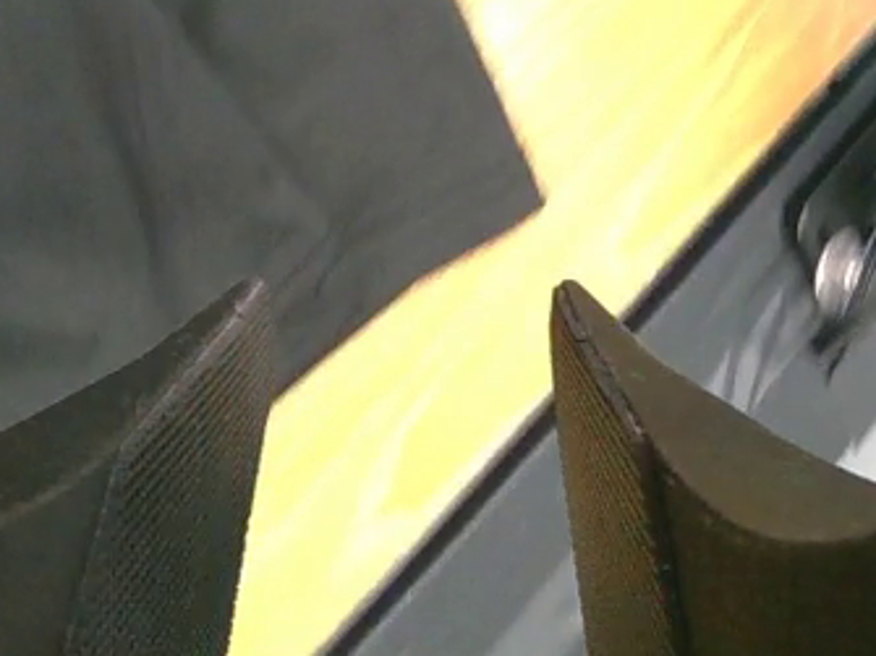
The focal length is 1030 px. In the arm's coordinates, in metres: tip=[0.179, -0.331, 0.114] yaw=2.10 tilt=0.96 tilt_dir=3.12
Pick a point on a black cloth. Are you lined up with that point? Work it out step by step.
Black cloth: at (32, 19)
Spot straight below the gripper: (156, 228)
Error right in the picture ≈ -0.024 m
Error up in the picture ≈ 0.046 m
Picture right, in the arm's axes = (cos(yaw), sin(yaw)) = (cos(2.10), sin(2.10)) = (-0.505, 0.863)
Picture up, in the arm's axes = (-sin(yaw), cos(yaw)) = (-0.863, -0.505)
Move = error right × picture right + error up × picture up = -0.024 × (-0.505, 0.863) + 0.046 × (-0.863, -0.505) = (-0.028, -0.044) m
New position = tip + move = (0.179, -0.331) + (-0.028, -0.044) = (0.151, -0.375) m
Distance to move = √((-0.028)² + (-0.044)²) = 0.052 m
Lined up (within 0.02 m)? 0.052 ≥ 0.02, so no
